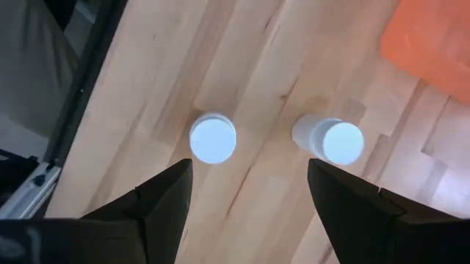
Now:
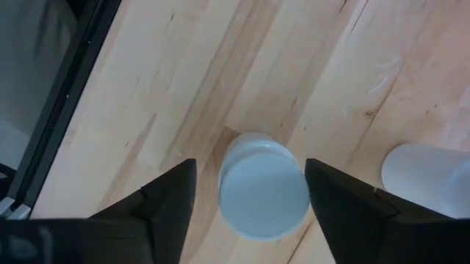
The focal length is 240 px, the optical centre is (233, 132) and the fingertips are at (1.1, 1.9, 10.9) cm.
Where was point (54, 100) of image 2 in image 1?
[74, 93]
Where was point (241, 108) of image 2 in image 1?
[203, 95]
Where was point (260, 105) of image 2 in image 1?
[215, 93]
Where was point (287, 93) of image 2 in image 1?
[232, 84]
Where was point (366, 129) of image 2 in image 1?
[282, 107]
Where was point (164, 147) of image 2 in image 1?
[153, 123]
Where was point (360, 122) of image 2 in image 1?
[278, 102]
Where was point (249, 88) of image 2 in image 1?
[208, 81]
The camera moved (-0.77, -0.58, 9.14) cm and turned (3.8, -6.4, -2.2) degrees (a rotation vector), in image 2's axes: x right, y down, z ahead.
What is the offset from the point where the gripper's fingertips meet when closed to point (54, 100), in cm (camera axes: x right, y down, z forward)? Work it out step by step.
Same point in image 1: (74, 93)
Lens distortion: small
Corrected for the turn = (74, 93) rotated by (-3.8, 6.4, 2.2) degrees = (112, 106)
Disparity in x = 112 − 54 = 58 px
Pixels from centre = 112 − 233 = -121 px
Depth = (focal length × move right − pixels from centre × move ahead) ÷ disparity = (240 × (-0.77) − (-121) × 9.14) ÷ 58 = (-184.8 − (-1105.94)) ÷ 58 = 921.14 ÷ 58 = 15.9 cm
Right of the camera = (x − centre x) × depth ÷ focal length = (54 − 233) × 15.9 ÷ 240 = -11.9 cm
Down from the camera = (y − centre y) × depth ÷ focal length = (100 − 132) × 15.9 ÷ 240 = -2.1 cm
Offset = (right, down, depth) − fingertips = (-11.9, -2.1, 15.9) − (1.1, 1.9, 10.9) = (-13.0, -4.0, 5.0) cm
If I closed now, would that point be between the fingertips? no
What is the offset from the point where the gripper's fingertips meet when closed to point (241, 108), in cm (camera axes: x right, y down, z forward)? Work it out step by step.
Same point in image 1: (203, 95)
Lens distortion: small
Corrected for the turn = (203, 95) rotated by (-3.8, 6.4, 2.2) degrees = (231, 111)
Disparity in x = 231 − 241 = -10 px
Pixels from centre = 231 − 233 = -2 px
Depth = (focal length × move right − pixels from centre × move ahead) ÷ disparity = (240 × (-0.77) − (-2) × 9.14) ÷ (-10) = (-184.8 − (-18.28)) ÷ (-10) = -166.52 ÷ (-10) = 16.7 cm
Right of the camera = (x − centre x) × depth ÷ focal length = (241 − 233) × 16.7 ÷ 240 = 0.6 cm
Down from the camera = (y − centre y) × depth ÷ focal length = (108 − 132) × 16.7 ÷ 240 = -1.7 cm
Offset = (right, down, depth) − fingertips = (0.6, -1.7, 16.7) − (1.1, 1.9, 10.9) = (-0.5, -3.6, 5.8) cm
If I closed now, would that point be between the fingertips? no
